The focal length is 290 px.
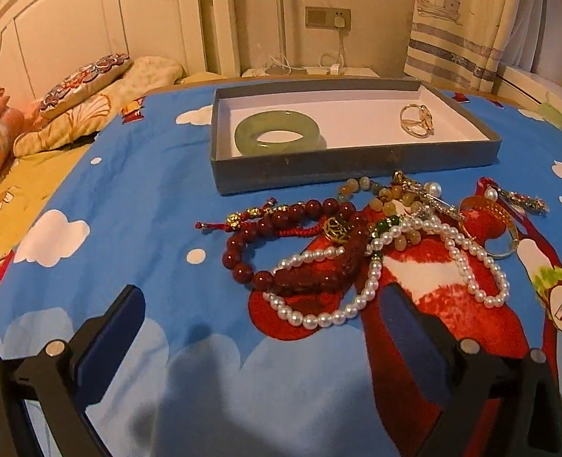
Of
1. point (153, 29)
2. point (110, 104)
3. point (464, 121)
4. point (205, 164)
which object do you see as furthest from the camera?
point (153, 29)

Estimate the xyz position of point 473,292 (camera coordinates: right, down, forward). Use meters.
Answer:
(0.119, 0.041, 0.145)

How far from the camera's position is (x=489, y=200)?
20.0 centimetres

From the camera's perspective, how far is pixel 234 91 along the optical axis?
0.316 m

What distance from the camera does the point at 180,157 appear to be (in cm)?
25.8

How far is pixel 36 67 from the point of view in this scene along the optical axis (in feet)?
2.664

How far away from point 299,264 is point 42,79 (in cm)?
152.0

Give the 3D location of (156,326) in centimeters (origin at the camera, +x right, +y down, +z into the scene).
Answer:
(-6.7, 5.5, 14.1)

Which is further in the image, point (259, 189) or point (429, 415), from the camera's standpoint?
point (259, 189)

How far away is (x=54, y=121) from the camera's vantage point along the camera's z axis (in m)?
0.647

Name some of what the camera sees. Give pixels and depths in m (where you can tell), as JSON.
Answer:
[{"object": "dark red bead bracelet", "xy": [264, 246]}, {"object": "white pearl necklace", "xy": [362, 301]}, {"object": "blue cartoon-print bedspread", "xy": [153, 181], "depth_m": 0.231}, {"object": "pale green jade bangle", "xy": [278, 132]}, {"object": "shallow grey cardboard tray", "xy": [356, 171], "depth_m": 0.221}]

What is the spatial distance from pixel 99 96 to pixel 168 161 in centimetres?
66.8

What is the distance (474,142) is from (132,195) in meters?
0.315

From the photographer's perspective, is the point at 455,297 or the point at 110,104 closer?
the point at 455,297

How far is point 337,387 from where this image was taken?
0.120 metres

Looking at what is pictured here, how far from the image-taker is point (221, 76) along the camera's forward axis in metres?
0.917

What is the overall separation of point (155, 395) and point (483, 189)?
29.5cm

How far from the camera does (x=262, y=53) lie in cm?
96.0
